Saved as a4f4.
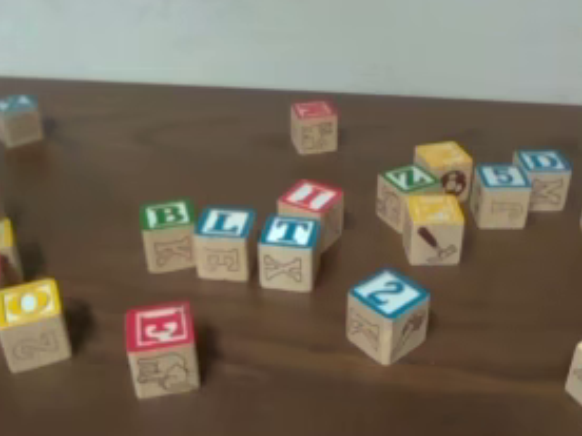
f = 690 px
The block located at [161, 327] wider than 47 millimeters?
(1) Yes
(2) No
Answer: 2
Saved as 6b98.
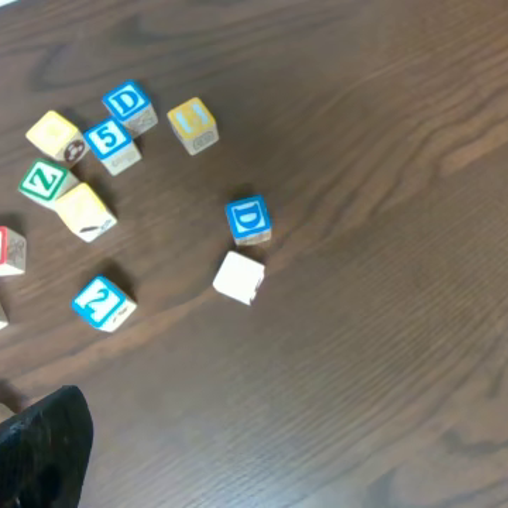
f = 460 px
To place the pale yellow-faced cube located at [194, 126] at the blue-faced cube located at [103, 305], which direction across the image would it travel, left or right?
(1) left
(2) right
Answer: 1
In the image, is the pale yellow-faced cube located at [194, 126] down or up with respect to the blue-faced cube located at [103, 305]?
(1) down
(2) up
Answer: 2
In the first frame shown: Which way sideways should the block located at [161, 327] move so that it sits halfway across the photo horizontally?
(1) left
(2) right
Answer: 2
